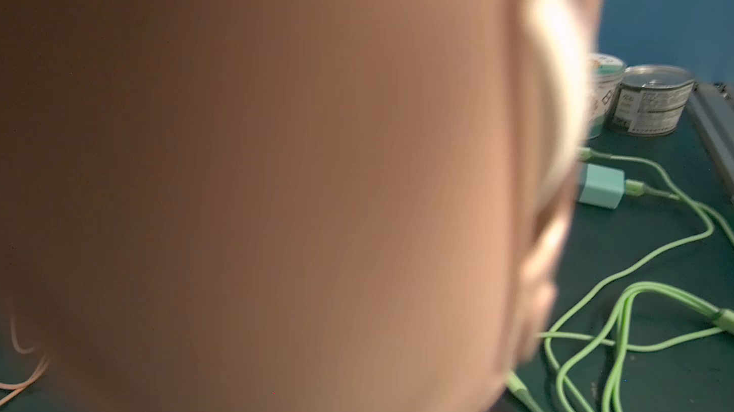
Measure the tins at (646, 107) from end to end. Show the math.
Real span ≈ 9.8 cm
Edges: (636, 135), (663, 65)
Span in the image = √((663 − 636)² + (135 − 65)²) = 75 px
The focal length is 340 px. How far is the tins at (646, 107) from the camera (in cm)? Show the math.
Depth = focal length × real span ÷ span in the image = 340 × 9.8 ÷ 75 = 44.4 cm
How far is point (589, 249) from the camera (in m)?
0.316
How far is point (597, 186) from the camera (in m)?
0.345
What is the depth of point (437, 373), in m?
0.108
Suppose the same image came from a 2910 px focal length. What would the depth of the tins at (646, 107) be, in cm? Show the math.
Depth = focal length × real span ÷ span in the image = 2910 × 9.8 ÷ 75 = 380.2 cm
